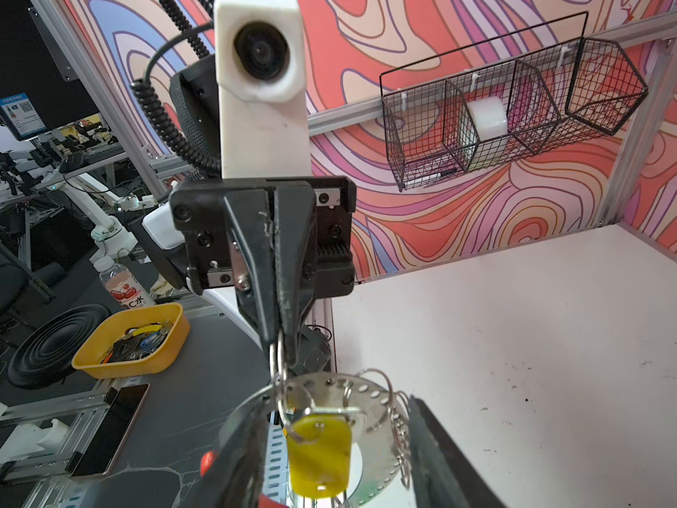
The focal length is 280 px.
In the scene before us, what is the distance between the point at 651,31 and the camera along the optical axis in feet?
1.700

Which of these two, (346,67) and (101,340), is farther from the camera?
(101,340)

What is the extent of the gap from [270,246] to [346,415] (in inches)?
2.58

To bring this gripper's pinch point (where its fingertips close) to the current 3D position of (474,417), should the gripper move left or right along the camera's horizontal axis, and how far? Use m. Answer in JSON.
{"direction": "right", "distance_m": 0.219}

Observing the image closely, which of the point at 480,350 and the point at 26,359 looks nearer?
the point at 480,350

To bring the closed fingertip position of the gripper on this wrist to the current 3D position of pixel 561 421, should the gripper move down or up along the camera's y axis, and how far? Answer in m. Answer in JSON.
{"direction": "down", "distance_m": 0.183}

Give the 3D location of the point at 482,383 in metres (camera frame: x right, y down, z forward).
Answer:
(0.247, 0.208, 0.495)

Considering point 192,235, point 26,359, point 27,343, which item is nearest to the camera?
point 192,235

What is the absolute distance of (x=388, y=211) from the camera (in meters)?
0.711

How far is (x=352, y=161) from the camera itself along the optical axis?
624mm

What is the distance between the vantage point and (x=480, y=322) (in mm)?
583

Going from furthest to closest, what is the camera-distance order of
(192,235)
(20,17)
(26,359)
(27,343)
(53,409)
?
(27,343), (26,359), (53,409), (20,17), (192,235)

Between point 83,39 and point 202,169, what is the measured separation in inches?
21.47

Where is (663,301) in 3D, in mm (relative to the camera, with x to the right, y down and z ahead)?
(597, 81, 540)

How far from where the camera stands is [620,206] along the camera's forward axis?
0.717 metres

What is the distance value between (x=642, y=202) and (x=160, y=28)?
1050mm

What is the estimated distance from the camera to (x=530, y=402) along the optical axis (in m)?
0.458

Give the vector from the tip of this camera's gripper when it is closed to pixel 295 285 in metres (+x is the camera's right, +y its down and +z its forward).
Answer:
(-0.013, -0.039, 0.013)

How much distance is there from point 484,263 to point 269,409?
0.714 m

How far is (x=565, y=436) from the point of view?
1.371 ft

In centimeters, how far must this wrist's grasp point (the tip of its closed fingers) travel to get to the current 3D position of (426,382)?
48.0

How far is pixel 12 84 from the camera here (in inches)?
20.56

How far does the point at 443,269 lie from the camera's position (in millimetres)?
715

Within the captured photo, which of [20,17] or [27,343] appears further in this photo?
[27,343]

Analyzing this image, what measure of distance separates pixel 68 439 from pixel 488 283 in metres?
0.940

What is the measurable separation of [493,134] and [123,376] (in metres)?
0.880

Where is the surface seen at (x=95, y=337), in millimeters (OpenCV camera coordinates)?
(-614, 196, 705)
